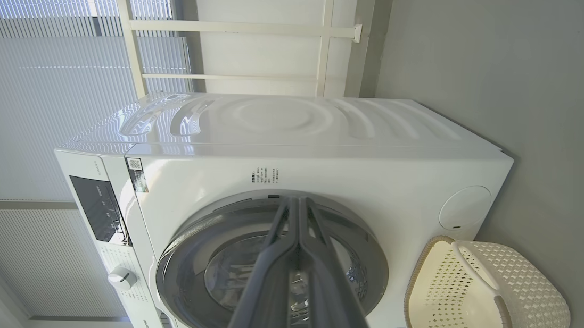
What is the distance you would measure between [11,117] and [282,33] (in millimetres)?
1520

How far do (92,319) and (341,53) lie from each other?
2767 mm

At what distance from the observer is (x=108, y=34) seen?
1.167 metres

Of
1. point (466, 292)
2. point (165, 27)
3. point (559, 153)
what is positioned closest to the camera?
point (559, 153)

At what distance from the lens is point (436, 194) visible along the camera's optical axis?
467 millimetres

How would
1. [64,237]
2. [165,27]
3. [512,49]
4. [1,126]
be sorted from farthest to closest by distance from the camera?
[64,237], [1,126], [165,27], [512,49]

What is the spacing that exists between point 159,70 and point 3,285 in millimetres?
2247

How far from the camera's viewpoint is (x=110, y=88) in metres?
1.275

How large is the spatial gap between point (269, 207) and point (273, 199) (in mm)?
19

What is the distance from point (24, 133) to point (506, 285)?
2.070m

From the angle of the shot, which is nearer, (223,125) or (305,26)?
(223,125)

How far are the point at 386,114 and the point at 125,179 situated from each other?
1.839 ft

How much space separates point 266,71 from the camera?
1194 mm

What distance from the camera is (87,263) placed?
1814 millimetres

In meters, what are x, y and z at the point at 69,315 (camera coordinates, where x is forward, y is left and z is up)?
(2.077, 1.849, -1.263)

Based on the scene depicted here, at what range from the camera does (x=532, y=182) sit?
1.434 feet

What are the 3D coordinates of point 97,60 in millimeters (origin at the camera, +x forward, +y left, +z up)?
(1216, 932, 496)

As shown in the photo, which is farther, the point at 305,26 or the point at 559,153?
the point at 305,26

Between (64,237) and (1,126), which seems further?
(64,237)

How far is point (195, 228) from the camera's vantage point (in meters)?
0.431

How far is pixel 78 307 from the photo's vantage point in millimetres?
2025

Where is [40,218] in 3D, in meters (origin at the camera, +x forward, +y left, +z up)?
(1.623, 1.632, -0.356)

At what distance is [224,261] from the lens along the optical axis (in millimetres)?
508
